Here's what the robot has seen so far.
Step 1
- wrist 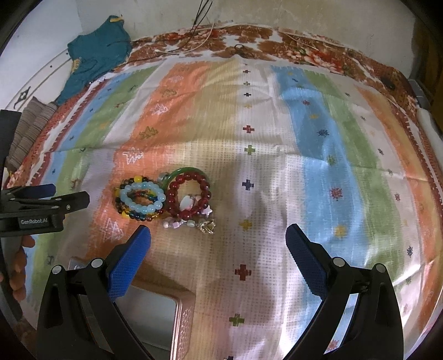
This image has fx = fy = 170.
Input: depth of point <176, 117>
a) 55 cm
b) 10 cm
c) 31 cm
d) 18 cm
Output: c
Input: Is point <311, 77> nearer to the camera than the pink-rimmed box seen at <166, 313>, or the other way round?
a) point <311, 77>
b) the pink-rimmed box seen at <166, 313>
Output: b
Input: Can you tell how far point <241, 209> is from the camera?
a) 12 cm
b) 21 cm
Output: b
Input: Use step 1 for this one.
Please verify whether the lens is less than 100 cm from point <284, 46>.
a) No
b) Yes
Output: b
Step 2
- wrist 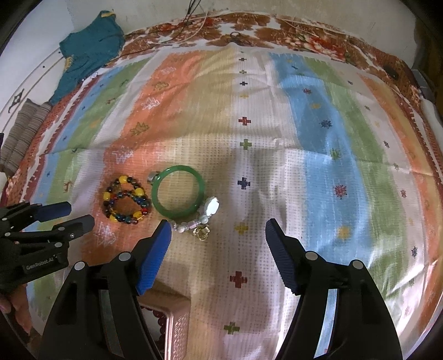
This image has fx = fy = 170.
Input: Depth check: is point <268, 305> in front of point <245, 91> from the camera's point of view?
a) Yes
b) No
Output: a
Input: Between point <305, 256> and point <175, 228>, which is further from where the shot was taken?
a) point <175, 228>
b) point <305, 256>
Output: a
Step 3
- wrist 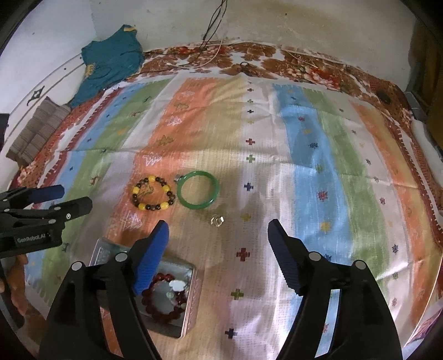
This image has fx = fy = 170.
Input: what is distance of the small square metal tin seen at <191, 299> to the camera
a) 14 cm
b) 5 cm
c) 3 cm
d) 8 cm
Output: a
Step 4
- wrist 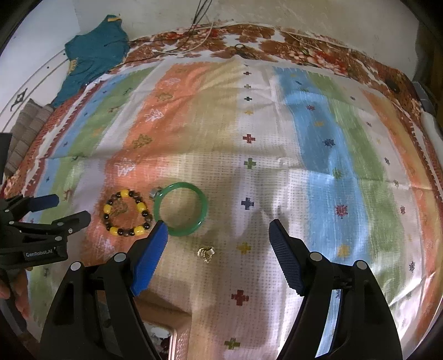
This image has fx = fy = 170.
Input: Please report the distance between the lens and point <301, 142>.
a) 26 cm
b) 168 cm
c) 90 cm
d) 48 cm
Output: a
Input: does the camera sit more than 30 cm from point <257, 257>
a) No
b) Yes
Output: a
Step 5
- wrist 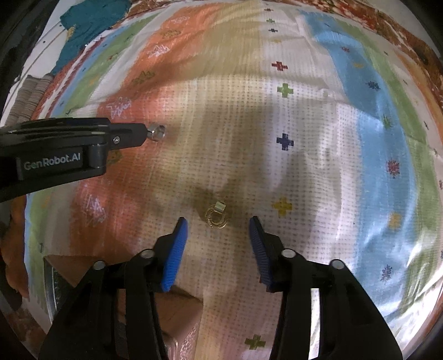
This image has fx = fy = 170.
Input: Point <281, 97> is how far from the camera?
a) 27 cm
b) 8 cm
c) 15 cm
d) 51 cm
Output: c
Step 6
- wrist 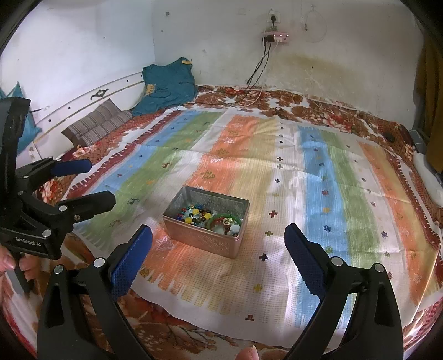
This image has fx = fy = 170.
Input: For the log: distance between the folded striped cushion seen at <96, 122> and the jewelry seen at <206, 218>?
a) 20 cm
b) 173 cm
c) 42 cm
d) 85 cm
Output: d
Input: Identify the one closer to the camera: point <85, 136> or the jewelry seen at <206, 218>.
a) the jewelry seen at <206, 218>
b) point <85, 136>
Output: a
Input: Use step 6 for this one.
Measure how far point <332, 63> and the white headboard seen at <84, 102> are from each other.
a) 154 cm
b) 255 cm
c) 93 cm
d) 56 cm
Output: a
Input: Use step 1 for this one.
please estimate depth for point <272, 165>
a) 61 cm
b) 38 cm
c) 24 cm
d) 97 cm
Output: c
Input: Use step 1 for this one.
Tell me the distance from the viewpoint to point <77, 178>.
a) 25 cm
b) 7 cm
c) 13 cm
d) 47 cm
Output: a
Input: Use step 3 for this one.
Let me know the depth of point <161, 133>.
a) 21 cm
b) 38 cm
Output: b
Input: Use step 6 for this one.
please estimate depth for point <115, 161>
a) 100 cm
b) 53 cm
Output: b
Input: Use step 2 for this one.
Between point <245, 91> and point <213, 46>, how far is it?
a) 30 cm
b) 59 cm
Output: a
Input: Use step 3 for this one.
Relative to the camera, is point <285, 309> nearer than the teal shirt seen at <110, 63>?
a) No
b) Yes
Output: b
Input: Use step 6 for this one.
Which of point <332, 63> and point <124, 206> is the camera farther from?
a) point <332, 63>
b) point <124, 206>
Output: a
